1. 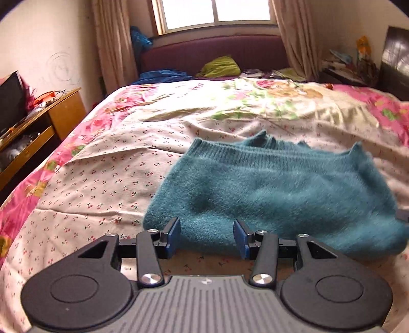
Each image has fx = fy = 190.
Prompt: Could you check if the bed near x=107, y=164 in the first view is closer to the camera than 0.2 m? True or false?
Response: false

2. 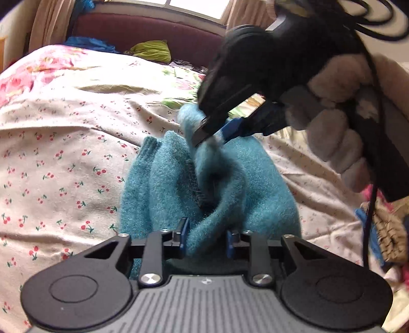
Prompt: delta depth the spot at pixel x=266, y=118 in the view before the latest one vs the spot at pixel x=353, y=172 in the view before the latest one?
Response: 0.236 m

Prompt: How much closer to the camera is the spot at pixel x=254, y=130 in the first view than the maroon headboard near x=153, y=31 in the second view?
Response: 0.882 m

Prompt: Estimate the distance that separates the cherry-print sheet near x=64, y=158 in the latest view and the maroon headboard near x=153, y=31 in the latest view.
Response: 1.834 m

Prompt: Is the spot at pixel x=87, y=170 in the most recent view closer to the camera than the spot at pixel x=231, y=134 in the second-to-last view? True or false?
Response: true

